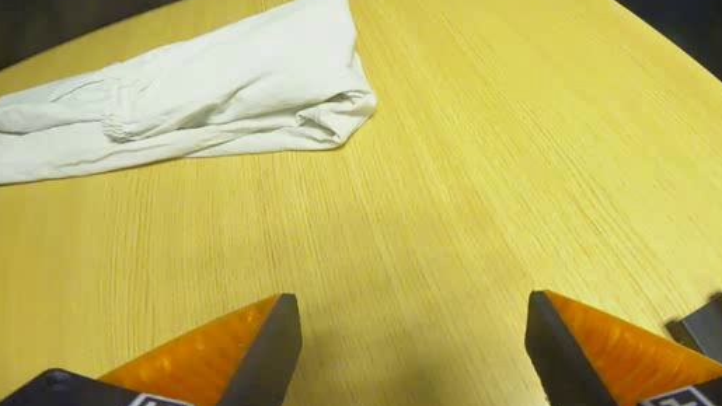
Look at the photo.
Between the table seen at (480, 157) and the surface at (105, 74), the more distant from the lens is the surface at (105, 74).
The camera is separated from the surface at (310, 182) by 38 centimetres.
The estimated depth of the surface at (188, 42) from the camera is 46 centimetres.
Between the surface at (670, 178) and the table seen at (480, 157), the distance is 16 centimetres.
